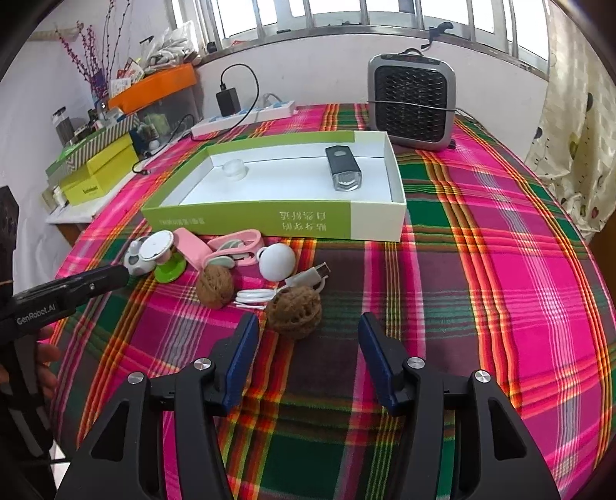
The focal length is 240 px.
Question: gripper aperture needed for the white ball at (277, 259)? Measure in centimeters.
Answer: 2.4 cm

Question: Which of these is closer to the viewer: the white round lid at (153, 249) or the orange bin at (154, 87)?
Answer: The white round lid

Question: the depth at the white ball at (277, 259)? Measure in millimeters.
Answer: 148 mm

